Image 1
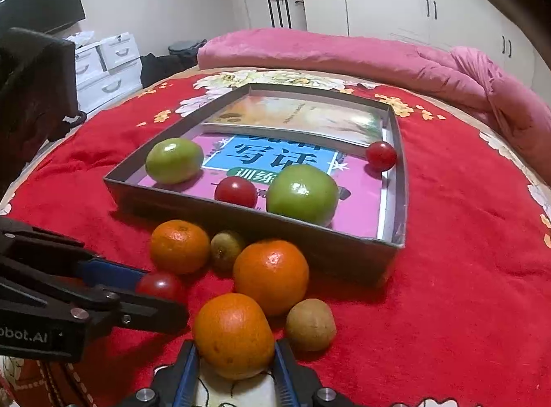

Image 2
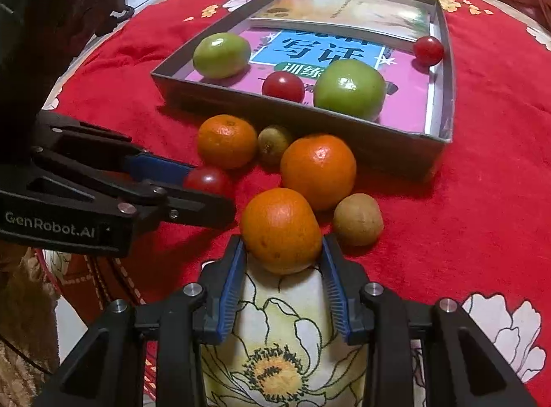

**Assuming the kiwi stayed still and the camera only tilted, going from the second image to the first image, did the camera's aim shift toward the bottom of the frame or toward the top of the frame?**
Toward the top of the frame

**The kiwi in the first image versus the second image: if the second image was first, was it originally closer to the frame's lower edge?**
No

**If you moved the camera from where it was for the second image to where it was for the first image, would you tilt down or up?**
Up

